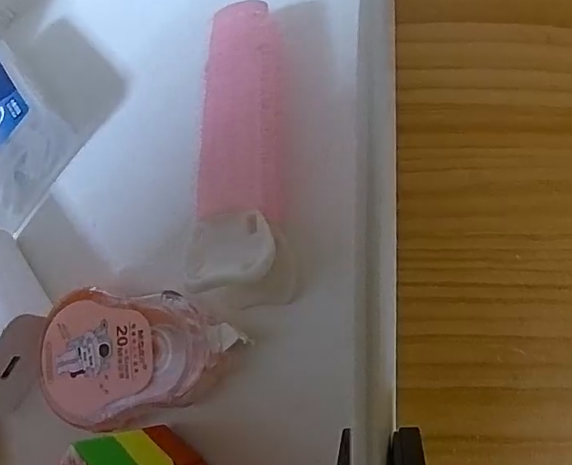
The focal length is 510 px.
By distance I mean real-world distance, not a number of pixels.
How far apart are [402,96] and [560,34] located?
0.067 metres

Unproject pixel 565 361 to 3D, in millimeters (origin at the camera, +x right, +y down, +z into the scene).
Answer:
(83, 37, 131)

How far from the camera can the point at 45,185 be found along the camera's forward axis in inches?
8.10

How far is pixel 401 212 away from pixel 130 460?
11.0 cm

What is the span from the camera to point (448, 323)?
5.73 inches

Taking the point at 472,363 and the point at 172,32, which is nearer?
the point at 472,363

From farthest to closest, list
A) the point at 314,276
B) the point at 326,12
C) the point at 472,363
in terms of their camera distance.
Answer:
the point at 326,12, the point at 314,276, the point at 472,363

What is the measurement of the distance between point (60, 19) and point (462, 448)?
27.8 centimetres

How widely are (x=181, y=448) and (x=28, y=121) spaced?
0.452ft

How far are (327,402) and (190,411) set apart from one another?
0.047 metres

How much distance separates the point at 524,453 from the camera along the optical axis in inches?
5.03

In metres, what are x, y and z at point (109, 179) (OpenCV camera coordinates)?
(-0.072, -0.023, 0.197)

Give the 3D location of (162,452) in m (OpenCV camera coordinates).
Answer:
(-0.039, 0.063, 0.138)

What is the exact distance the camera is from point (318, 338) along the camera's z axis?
0.507ft

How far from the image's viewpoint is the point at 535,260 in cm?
14.3

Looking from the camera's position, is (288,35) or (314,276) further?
(288,35)

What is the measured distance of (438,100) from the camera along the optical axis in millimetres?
167

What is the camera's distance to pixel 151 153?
19.4 centimetres

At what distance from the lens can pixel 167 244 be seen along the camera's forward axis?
0.180 metres

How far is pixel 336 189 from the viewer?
166 millimetres

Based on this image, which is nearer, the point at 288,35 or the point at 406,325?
the point at 406,325

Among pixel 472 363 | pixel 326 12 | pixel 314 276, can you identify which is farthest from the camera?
pixel 326 12

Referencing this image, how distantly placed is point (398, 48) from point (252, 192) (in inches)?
3.00
